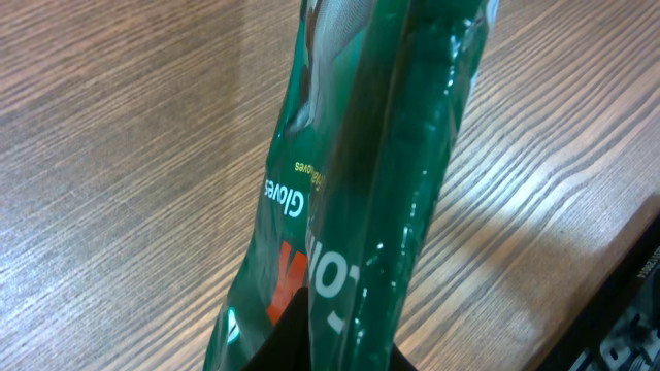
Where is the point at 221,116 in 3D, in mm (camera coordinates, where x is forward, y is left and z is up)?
(195, 64, 40)

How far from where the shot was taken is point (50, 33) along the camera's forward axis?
168 mm

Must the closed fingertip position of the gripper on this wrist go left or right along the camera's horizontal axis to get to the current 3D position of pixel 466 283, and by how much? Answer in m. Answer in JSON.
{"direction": "right", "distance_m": 0.103}

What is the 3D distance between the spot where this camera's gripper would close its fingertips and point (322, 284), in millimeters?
27

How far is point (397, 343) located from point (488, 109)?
0.19 m

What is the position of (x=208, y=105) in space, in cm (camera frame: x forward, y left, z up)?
(19.2, 7.0, 4.7)

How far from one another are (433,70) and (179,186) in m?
0.17

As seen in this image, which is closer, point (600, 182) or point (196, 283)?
point (196, 283)

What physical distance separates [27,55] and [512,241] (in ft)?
1.08

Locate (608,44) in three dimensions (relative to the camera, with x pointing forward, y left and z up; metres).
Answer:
(0.306, -0.258, 0.131)

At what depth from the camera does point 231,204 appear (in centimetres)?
19.6

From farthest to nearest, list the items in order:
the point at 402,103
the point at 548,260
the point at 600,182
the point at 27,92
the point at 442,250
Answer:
the point at 600,182 → the point at 548,260 → the point at 442,250 → the point at 27,92 → the point at 402,103

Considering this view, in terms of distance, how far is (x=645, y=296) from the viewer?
27.7 centimetres

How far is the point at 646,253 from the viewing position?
1.004 feet

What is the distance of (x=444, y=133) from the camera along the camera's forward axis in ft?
0.20

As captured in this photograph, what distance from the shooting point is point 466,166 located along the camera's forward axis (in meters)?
0.25

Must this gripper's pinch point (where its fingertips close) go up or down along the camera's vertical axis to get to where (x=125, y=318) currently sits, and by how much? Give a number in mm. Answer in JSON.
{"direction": "down", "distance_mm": 37}

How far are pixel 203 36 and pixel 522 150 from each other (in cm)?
24.8

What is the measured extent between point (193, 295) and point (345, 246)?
152mm

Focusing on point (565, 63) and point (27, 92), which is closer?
point (27, 92)

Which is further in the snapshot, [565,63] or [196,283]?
[565,63]

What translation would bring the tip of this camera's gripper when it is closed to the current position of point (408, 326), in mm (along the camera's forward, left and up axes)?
(137, -56, -64)

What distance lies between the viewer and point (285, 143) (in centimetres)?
13.8

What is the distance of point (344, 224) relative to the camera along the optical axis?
71 mm

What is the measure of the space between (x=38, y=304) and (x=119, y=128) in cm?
9.6

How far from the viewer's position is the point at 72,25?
0.562ft

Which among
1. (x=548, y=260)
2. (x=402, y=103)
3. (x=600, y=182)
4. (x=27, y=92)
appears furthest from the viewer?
(x=600, y=182)
